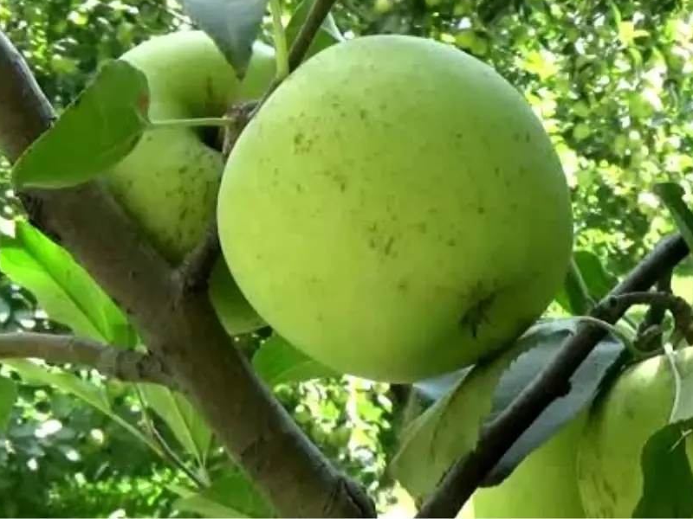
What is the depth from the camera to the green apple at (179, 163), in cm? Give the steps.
Opposite edges: (255, 43), (244, 333)
Actual size across the view ≈ 11.8 cm
Apparent size = √((255 − 244)² + (333 − 43)²) = 290 px
Focal length ≈ 1290 px
Depth = focal length × actual size ÷ apparent size = 1290 × 11.8 ÷ 290 = 52.5 cm
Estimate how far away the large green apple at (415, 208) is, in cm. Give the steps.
Opposite edges: (216, 208), (572, 208)
Actual size across the view ≈ 10.9 cm
Apparent size = 572 − 216 = 356 px
Depth = focal length × actual size ÷ apparent size = 1290 × 10.9 ÷ 356 = 39.5 cm
